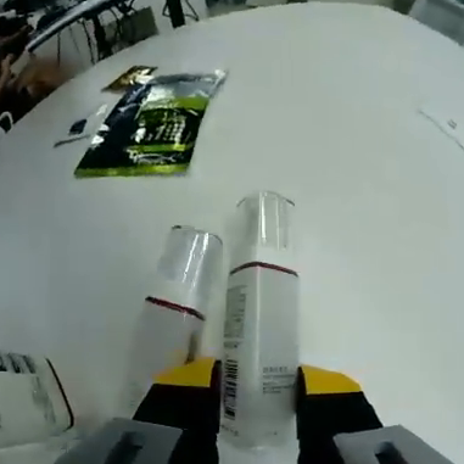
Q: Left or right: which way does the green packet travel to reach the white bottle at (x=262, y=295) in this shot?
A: Right
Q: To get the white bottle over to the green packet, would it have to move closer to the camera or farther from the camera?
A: Farther
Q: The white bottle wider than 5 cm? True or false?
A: False
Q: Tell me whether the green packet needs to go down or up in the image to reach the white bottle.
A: Down
